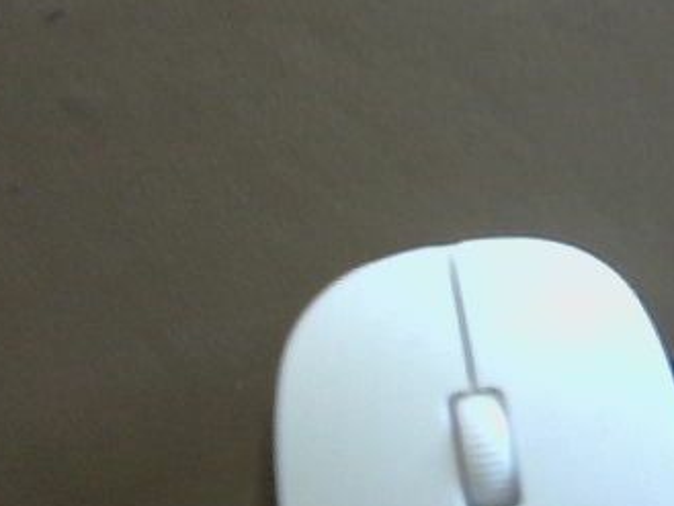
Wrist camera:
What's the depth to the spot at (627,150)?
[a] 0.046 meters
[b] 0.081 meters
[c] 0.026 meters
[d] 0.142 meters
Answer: d
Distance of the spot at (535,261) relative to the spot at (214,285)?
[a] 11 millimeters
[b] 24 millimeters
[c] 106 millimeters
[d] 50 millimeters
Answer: d
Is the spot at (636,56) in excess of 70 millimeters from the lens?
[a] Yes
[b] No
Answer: a
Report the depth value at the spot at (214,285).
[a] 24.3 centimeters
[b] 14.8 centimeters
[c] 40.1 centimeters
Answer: b
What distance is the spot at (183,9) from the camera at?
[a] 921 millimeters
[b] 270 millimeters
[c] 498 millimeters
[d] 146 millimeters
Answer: d
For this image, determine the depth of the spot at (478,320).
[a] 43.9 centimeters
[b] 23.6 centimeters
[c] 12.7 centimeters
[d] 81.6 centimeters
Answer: c
